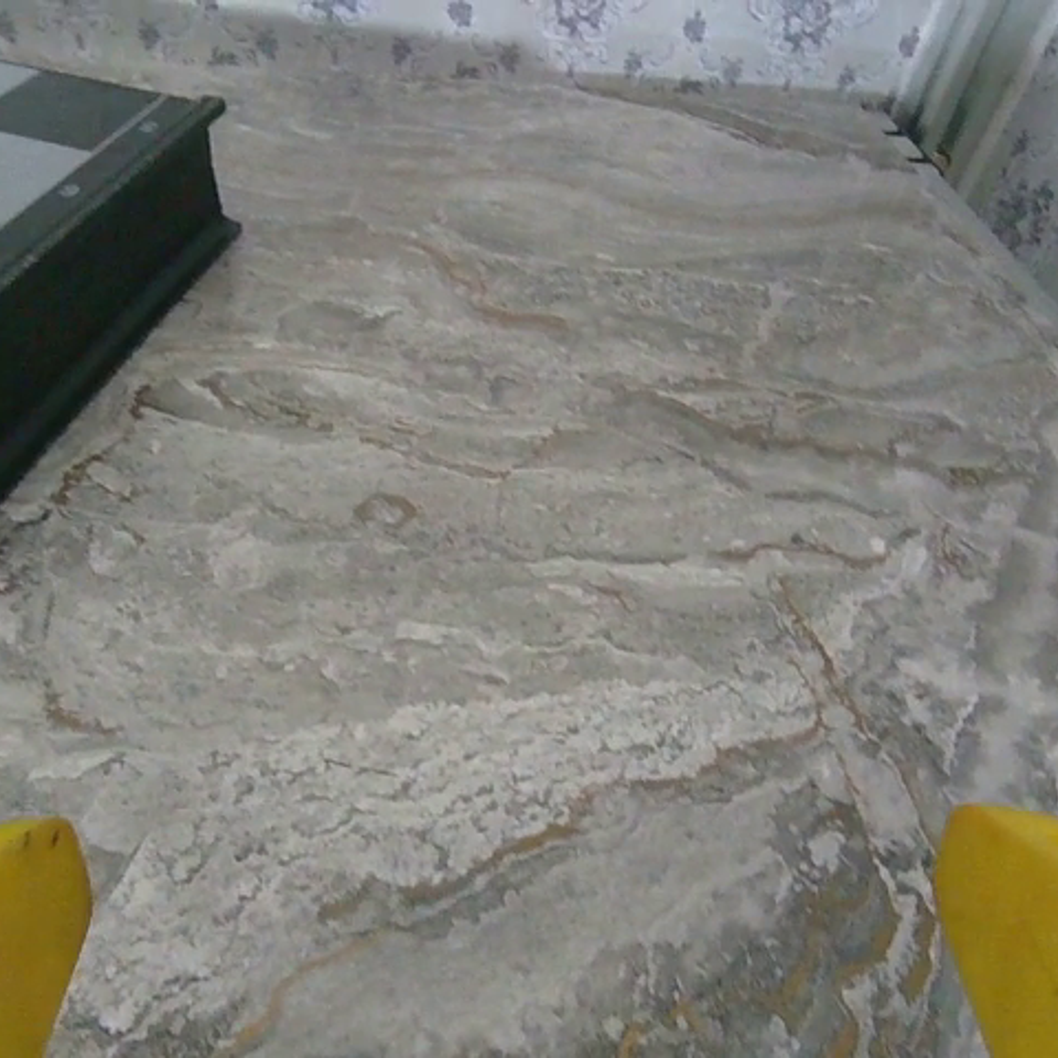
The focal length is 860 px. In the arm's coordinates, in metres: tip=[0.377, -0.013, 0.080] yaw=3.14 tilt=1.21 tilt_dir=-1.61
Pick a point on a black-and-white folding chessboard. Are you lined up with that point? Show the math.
Black-and-white folding chessboard: pixel (3, 219)
Spot straight below the gripper: (477, 1019)
Offset right in the image ≈ -0.117 m
Offset up in the image ≈ 0.157 m
Image right, in the arm's axes = (cos(yaw), sin(yaw)) = (cos(3.14), sin(3.14)) = (-1.000, 0.002)
Image up, in the arm's axes = (-sin(yaw), cos(yaw)) = (-0.002, -1.000)
Move = offset right × image right + offset up × image up = -0.117 × (-1.000, 0.002) + 0.157 × (-0.002, -1.000) = (0.117, -0.157) m
New position = tip + move = (0.377, -0.013) + (0.117, -0.157) = (0.494, -0.170) m
Length of the move = √(0.117² + (-0.157)²) = 0.196 m
Lined up (within 0.02 m)? 0.196 ≥ 0.02, so no
